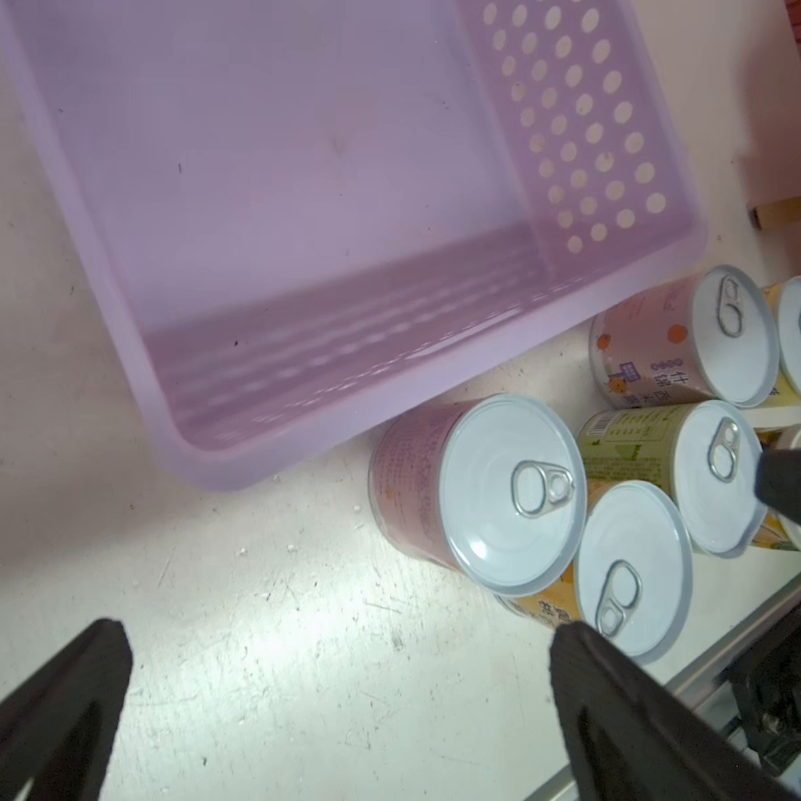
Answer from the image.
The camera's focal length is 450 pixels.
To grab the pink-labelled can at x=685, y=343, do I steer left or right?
right

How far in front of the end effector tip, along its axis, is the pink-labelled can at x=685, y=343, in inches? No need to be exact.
6 inches

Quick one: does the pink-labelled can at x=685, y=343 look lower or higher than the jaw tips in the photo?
higher

